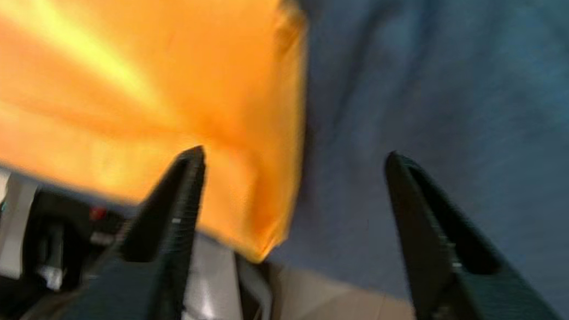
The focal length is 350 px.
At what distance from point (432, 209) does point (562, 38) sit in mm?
95

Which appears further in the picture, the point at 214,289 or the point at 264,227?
the point at 214,289

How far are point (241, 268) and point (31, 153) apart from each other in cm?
42.7

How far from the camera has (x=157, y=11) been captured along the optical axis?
0.151 m

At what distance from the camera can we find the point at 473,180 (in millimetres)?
148

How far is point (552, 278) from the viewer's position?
15.7 centimetres

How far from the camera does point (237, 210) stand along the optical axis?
17.1 cm

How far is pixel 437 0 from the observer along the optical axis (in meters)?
0.136

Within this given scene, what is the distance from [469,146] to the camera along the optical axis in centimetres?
14.5

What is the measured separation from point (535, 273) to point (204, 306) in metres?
0.490

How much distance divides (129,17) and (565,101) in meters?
0.180

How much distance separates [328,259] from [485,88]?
0.109 m

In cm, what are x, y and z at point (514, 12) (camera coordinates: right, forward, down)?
(8.7, 14.0, -5.6)

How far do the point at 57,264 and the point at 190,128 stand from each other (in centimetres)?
67.3

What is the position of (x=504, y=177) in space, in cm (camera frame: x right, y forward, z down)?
(8.8, 14.5, 0.7)

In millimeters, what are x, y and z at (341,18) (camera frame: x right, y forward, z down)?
(23, 146, -57)

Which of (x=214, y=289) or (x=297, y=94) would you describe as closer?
(x=297, y=94)

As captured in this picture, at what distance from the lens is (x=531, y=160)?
0.466ft

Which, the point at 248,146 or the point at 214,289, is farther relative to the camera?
the point at 214,289

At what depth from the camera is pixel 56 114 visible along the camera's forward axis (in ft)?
0.600

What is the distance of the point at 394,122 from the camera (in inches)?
5.88
